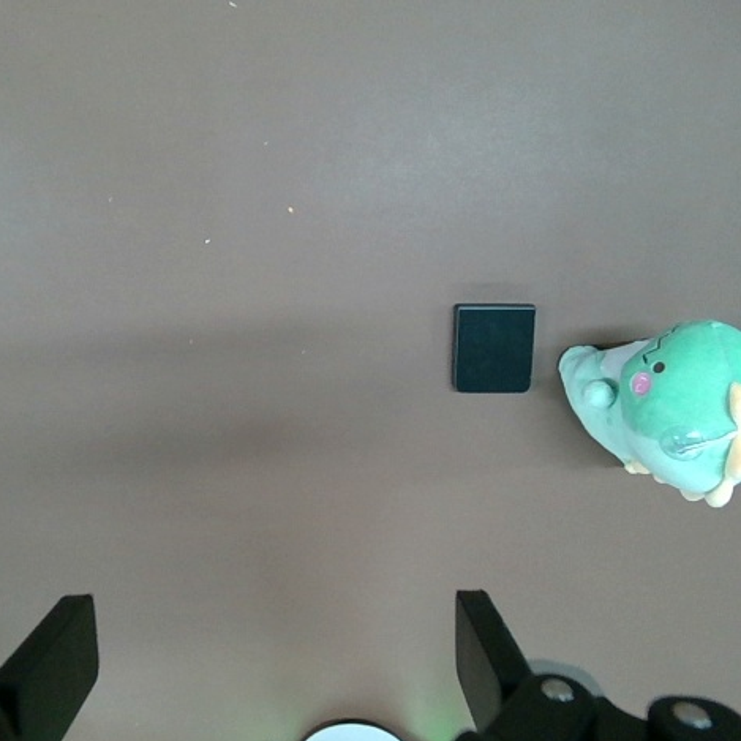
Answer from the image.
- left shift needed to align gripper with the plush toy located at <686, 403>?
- no
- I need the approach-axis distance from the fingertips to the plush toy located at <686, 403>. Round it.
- approx. 10 inches
